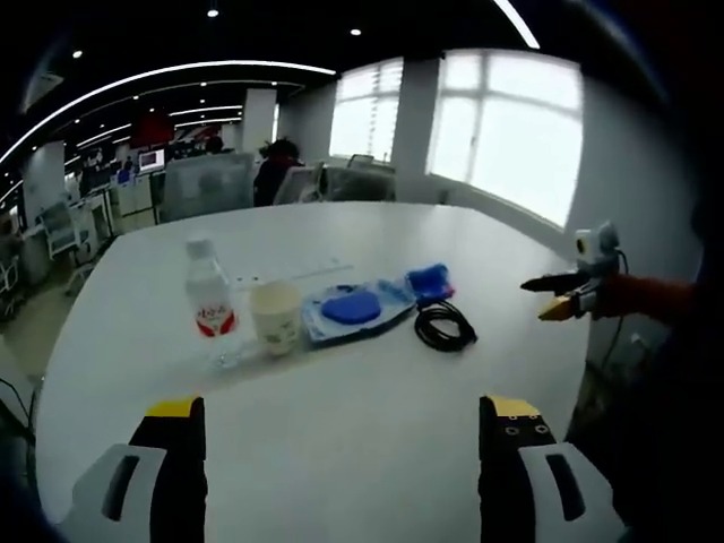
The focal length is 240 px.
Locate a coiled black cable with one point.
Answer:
(444, 327)

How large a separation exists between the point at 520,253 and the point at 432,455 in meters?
0.974

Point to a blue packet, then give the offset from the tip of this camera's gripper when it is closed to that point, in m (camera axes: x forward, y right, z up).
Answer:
[430, 281], offset (0.374, 0.172, 0.060)

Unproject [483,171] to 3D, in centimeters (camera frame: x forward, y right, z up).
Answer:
(210.0, 142.6, 123.7)

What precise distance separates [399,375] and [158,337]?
391 millimetres

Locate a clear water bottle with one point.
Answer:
(209,300)

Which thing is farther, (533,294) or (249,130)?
(249,130)

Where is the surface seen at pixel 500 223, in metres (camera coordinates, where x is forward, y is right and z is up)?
(1.309, 0.968, 0.405)

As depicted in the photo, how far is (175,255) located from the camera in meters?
0.537

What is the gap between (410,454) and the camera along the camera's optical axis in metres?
0.214

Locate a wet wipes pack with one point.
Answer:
[352,308]

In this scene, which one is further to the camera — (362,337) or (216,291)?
(362,337)

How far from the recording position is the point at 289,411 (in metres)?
0.250

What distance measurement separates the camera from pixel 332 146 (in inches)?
172.01

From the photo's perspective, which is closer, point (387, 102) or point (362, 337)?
point (362, 337)

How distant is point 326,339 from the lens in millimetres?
359

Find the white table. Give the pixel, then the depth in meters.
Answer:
(339,385), 0.292 meters

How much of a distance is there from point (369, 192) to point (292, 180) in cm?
53.4

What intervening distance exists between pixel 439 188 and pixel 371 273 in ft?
8.483

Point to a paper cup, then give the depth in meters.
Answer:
(276, 317), 0.277 meters

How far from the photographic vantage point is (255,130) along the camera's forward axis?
457.5 centimetres

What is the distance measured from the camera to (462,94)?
1.933m

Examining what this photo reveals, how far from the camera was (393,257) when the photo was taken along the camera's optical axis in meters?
0.628
